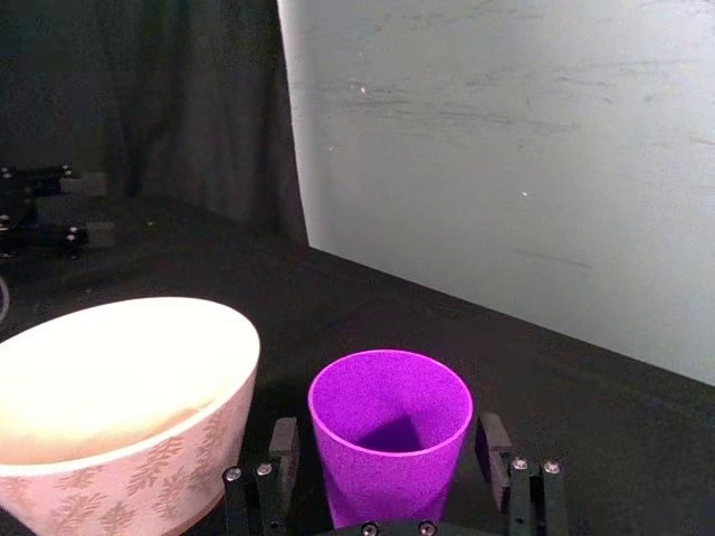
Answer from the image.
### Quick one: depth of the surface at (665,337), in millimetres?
Somewhere near 582 millimetres.

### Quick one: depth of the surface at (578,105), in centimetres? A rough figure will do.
Maybe 57 centimetres.

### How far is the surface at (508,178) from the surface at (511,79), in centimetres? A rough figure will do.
Close to 14 centimetres.

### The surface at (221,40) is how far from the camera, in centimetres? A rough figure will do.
The depth is 80 centimetres.

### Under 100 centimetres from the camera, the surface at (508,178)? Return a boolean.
True

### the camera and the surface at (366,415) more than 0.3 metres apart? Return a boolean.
False

